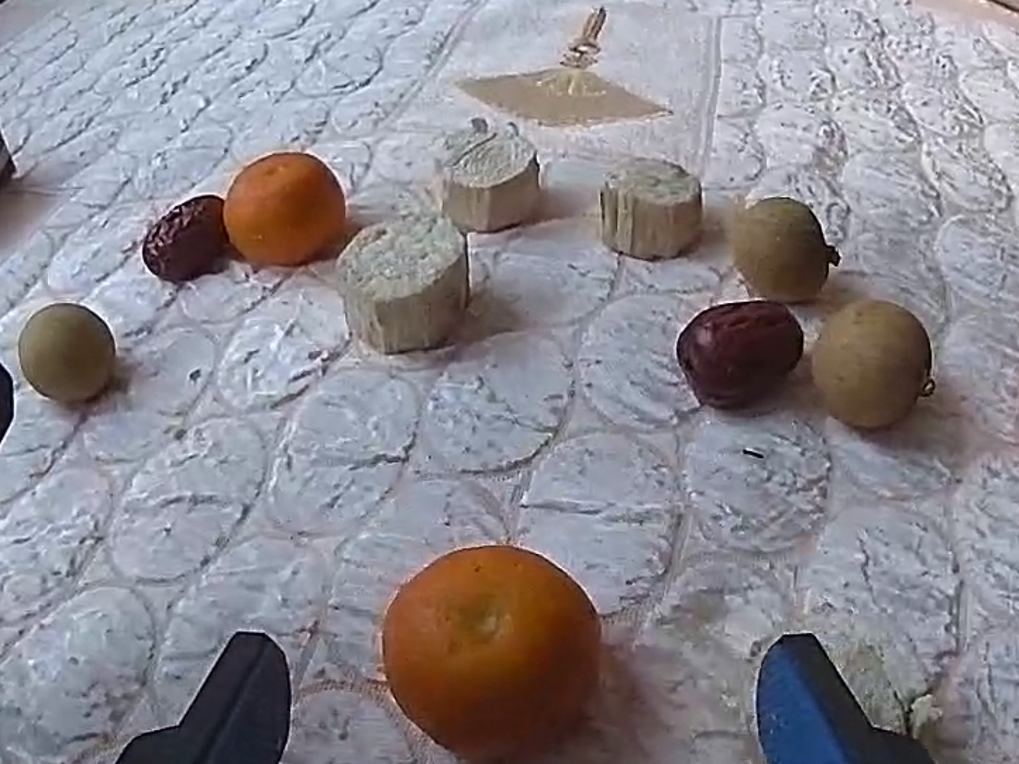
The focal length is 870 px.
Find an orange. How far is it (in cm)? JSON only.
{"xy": [492, 651], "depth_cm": 12.3}
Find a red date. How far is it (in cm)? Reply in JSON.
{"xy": [186, 236], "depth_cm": 22.1}
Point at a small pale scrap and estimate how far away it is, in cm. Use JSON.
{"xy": [921, 711], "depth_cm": 11.8}
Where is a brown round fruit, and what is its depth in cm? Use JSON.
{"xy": [66, 353], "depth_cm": 18.8}
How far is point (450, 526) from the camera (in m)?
0.168
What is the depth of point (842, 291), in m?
0.207
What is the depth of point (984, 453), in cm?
17.0
